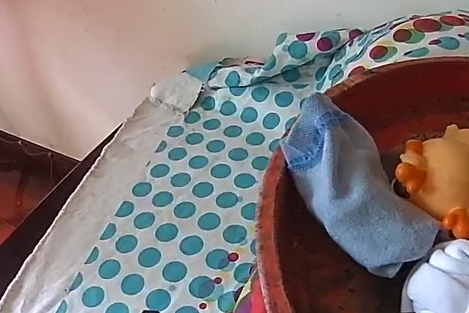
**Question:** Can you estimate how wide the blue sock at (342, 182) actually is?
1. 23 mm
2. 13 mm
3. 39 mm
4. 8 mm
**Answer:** 3. 39 mm

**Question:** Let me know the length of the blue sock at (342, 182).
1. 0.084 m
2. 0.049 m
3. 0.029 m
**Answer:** 1. 0.084 m

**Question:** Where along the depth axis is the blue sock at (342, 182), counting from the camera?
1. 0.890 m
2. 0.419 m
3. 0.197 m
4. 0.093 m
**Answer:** 3. 0.197 m

